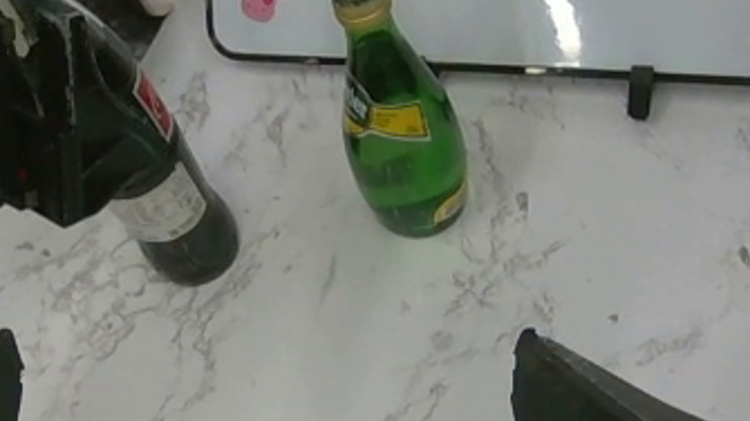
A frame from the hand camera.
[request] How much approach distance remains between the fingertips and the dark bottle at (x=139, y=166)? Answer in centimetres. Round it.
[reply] approximately 25cm
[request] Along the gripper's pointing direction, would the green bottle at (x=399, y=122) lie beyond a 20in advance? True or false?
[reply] false
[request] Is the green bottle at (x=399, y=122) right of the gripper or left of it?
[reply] right
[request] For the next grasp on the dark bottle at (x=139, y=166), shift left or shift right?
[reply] left
